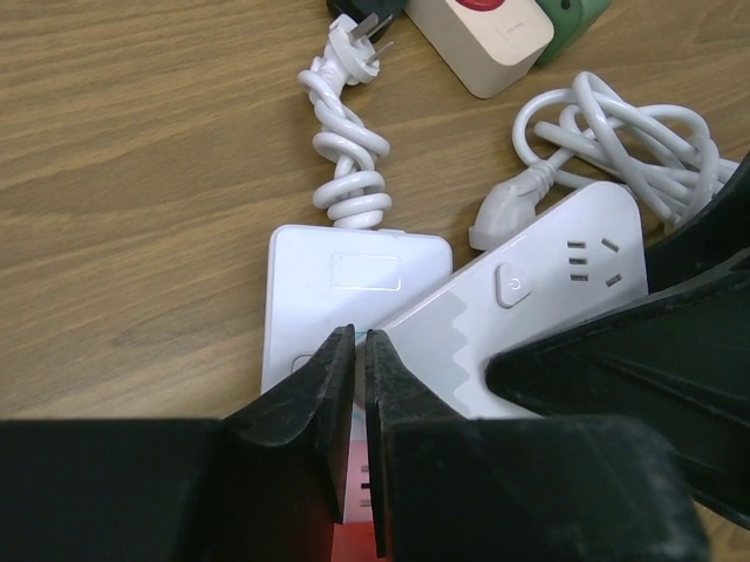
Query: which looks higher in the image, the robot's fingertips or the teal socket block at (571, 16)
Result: In the image, the teal socket block at (571, 16) appears higher than the robot's fingertips.
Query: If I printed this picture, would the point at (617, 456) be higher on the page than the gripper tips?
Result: No.
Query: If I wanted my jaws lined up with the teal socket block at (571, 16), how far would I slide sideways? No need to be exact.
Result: It comes to 0.10 m right.
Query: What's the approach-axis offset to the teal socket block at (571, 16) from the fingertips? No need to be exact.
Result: 0.17 m in the pointing direction.
